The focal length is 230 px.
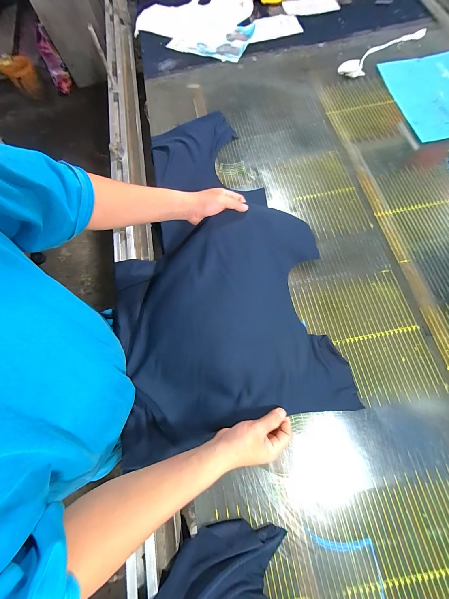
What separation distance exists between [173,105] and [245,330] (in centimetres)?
91.2

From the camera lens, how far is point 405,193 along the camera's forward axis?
24.78 inches

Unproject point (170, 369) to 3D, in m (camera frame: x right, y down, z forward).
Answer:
(-0.107, 0.139, 0.454)

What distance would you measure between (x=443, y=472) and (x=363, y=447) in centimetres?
14.2

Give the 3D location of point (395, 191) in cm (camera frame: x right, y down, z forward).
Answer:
(47.3, -29.8, 63.3)

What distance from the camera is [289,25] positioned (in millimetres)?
960

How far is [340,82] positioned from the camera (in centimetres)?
80.3

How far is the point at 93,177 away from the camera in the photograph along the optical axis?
1.263 feet

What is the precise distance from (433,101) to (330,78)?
34.3 centimetres

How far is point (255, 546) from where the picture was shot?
0.402 meters

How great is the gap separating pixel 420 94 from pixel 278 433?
1.129 metres

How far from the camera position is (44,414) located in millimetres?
255

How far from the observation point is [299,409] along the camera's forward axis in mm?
432

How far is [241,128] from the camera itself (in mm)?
736

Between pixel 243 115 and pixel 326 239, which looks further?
pixel 243 115

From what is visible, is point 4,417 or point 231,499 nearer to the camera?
point 4,417

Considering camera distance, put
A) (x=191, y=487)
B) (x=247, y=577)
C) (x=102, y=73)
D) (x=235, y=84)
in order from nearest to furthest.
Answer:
(x=191, y=487) < (x=247, y=577) < (x=235, y=84) < (x=102, y=73)

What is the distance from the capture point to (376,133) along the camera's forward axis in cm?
72.6

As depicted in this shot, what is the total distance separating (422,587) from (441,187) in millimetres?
853

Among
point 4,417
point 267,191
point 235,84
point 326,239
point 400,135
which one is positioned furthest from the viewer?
point 235,84

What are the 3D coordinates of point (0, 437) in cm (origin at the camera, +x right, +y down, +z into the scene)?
(-19.4, 11.9, 19.9)

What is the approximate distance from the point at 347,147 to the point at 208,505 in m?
0.990

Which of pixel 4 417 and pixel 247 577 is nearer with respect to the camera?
pixel 4 417
